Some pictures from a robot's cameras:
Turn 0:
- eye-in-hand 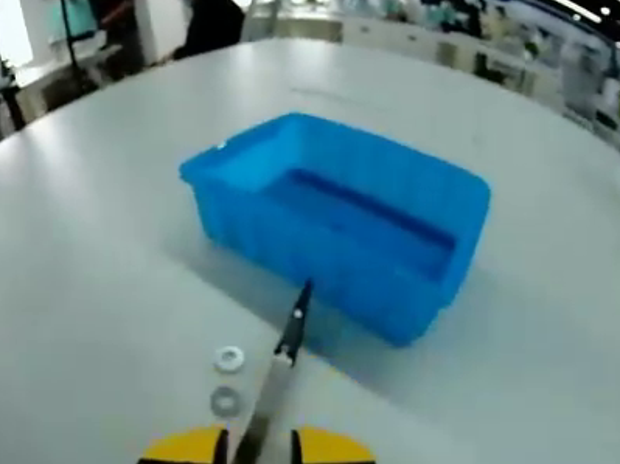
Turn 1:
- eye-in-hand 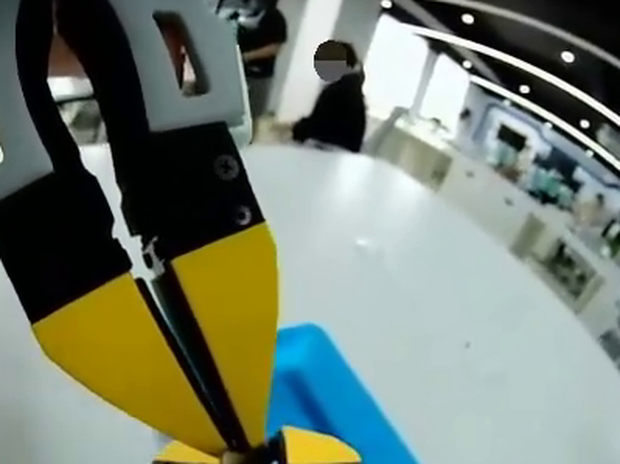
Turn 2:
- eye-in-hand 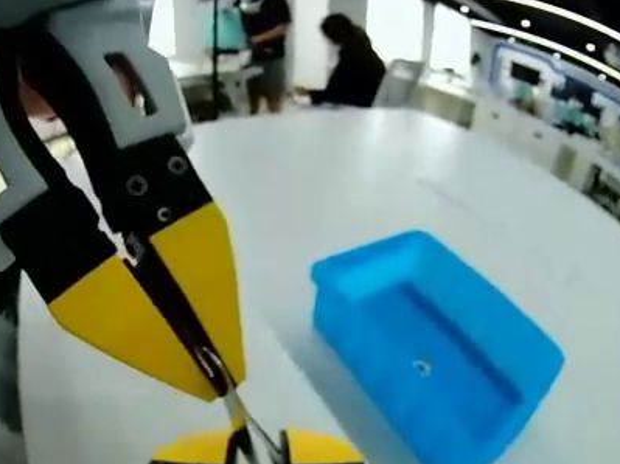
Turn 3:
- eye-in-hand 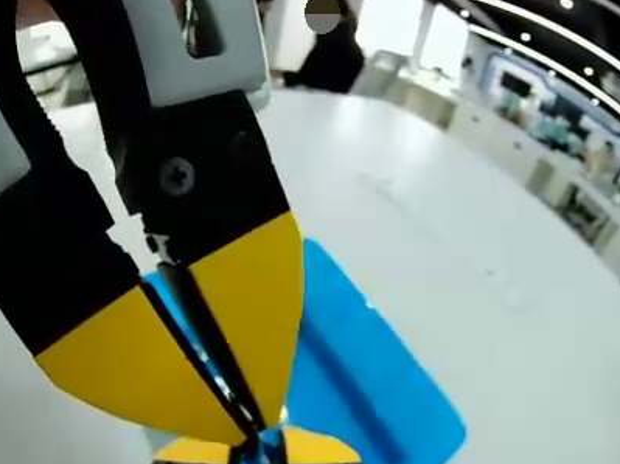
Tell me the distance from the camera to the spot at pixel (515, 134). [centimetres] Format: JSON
{"value_cm": 198.6}

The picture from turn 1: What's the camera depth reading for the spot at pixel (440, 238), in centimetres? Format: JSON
{"value_cm": 70.7}

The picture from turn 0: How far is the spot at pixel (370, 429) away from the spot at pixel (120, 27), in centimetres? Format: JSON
{"value_cm": 241.9}

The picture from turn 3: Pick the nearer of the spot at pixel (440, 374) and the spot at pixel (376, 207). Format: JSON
{"value": "spot at pixel (440, 374)"}

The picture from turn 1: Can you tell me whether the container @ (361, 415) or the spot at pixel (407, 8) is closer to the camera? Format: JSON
{"value": "container @ (361, 415)"}

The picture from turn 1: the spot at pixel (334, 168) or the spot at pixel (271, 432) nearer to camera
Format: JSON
{"value": "spot at pixel (271, 432)"}

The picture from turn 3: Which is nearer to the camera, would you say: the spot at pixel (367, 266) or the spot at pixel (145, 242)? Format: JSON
{"value": "spot at pixel (145, 242)"}

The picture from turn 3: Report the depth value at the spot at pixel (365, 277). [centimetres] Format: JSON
{"value_cm": 30.4}

